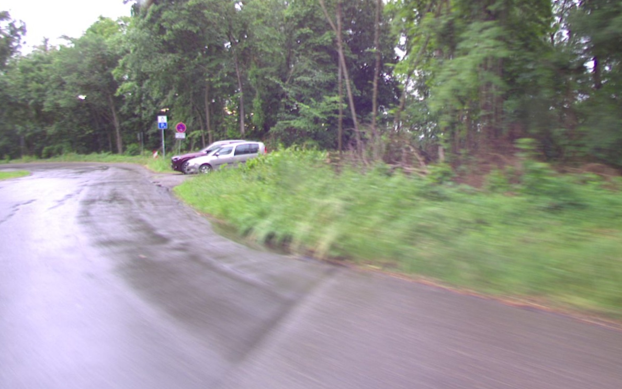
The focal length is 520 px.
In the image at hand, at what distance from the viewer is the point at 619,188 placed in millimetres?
9064

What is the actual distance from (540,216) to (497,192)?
278 cm

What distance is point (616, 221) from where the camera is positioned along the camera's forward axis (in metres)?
6.58

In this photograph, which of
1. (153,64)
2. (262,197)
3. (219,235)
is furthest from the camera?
(153,64)

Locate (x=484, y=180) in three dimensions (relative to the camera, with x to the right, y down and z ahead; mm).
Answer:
(4224, -326, 12430)

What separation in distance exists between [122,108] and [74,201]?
46642 millimetres

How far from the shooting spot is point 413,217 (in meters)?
8.20

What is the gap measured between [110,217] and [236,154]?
13.7m

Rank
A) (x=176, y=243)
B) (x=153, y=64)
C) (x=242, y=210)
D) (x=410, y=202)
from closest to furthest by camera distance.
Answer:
(x=410, y=202) → (x=242, y=210) → (x=176, y=243) → (x=153, y=64)

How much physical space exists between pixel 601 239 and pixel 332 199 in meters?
4.36

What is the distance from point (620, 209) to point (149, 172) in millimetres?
32865

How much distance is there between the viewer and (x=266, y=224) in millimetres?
9985

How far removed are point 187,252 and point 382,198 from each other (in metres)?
26.7

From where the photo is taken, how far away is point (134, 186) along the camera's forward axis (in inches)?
924

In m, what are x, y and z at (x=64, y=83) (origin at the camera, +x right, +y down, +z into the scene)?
(-24.44, -10.80, 53.07)

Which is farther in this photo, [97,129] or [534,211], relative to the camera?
[97,129]

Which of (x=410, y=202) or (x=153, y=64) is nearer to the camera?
(x=410, y=202)

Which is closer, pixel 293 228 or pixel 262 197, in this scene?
pixel 293 228

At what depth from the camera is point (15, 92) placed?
227 feet

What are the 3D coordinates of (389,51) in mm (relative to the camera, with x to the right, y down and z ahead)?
(6589, -11571, 42312)

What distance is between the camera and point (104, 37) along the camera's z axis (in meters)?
68.1

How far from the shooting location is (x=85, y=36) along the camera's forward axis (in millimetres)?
69919

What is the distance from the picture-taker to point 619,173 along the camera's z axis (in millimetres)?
9901
